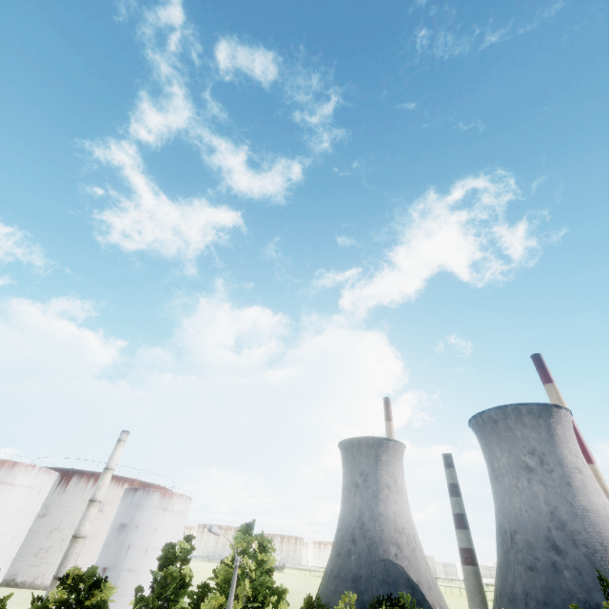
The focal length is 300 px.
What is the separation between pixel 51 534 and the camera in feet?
235

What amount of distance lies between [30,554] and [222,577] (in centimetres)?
8143

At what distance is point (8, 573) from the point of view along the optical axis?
66.8 meters

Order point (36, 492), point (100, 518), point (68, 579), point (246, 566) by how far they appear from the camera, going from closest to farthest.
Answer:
1. point (246, 566)
2. point (68, 579)
3. point (36, 492)
4. point (100, 518)

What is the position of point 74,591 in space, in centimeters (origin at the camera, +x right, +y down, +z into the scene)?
(-2055, 2566, 2723)

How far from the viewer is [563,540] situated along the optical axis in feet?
196

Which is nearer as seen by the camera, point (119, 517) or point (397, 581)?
point (119, 517)

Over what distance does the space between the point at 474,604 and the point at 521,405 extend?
4922cm

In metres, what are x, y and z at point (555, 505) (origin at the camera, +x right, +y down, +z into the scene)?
(52.75, 42.34, 64.06)

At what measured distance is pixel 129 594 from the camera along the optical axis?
48062 mm

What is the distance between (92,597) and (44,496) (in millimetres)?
32125

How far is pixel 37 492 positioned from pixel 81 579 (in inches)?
1129

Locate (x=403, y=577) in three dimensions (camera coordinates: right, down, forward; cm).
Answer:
(2604, 7140, 7975)

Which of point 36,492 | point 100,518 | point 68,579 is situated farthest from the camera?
point 100,518

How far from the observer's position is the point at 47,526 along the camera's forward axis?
7225 cm

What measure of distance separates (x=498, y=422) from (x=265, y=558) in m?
78.5

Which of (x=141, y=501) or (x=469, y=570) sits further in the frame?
(x=469, y=570)

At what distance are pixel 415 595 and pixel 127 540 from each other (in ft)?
236

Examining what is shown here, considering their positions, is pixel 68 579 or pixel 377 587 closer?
pixel 68 579

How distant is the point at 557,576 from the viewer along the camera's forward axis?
5672 centimetres

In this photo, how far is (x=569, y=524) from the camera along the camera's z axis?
61094mm

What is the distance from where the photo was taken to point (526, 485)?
68.9 m

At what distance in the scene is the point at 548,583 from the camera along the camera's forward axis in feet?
186
